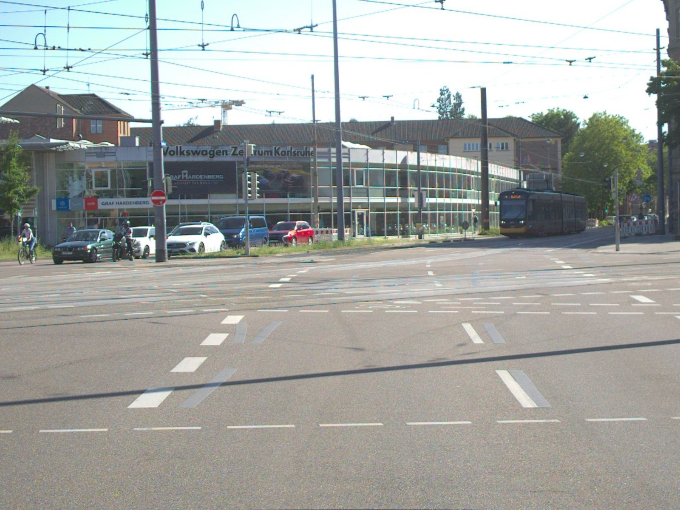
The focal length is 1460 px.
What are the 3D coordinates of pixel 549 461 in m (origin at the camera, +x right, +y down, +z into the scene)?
(1.37, 1.35, 9.54)

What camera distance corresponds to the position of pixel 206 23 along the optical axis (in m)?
29.2

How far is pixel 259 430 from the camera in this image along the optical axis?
11039mm

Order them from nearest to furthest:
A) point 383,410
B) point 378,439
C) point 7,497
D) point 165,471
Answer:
point 7,497, point 165,471, point 378,439, point 383,410

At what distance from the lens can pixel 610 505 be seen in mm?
8055

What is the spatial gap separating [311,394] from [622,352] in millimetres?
5342

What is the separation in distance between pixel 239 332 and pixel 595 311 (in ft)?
21.5

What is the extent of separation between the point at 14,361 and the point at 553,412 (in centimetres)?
679

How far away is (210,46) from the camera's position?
33492 mm

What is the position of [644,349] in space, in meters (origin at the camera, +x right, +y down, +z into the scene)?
(3.66, 1.13, 17.47)

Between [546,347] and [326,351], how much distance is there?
2.72m

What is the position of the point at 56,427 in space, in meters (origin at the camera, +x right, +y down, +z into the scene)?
(-2.19, 1.33, 11.32)

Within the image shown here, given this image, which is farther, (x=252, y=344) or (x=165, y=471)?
(x=252, y=344)

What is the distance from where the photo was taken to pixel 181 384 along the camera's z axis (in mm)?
14200

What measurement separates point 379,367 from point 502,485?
23.1ft

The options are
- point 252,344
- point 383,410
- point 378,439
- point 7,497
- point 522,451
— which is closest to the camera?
point 7,497

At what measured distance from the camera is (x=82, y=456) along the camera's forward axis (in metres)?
9.90

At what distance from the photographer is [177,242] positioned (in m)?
55.2

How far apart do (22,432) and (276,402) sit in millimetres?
2498

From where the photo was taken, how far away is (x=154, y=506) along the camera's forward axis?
26.3ft

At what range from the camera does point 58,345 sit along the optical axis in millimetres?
18173

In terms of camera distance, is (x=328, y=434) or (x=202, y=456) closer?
(x=202, y=456)

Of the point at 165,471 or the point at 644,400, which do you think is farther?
the point at 644,400
